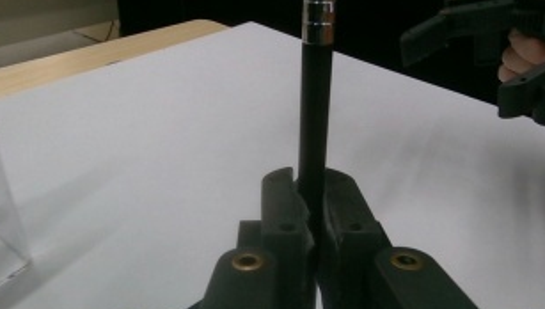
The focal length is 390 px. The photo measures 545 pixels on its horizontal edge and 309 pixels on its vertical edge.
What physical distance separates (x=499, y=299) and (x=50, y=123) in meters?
0.371

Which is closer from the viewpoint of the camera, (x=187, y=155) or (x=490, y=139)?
(x=187, y=155)

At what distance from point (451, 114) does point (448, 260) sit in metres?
0.257

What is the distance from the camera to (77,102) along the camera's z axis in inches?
14.36

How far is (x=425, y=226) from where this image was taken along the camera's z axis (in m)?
0.298

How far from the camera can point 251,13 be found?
1235mm

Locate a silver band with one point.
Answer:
(318, 22)

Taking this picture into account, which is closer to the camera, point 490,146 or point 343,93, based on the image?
point 490,146

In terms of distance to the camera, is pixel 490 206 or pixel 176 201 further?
pixel 490 206

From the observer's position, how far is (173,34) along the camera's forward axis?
60.7cm

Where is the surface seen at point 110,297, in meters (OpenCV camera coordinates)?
(-0.089, 0.079, 0.206)

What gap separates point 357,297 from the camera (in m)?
0.078

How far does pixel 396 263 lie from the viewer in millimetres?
69

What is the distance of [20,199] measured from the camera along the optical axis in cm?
25.4

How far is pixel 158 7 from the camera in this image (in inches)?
54.18

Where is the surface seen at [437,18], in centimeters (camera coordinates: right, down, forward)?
(12.3, -10.1, 29.3)

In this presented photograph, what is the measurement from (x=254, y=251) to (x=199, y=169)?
0.245m

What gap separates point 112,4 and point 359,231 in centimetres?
194.4
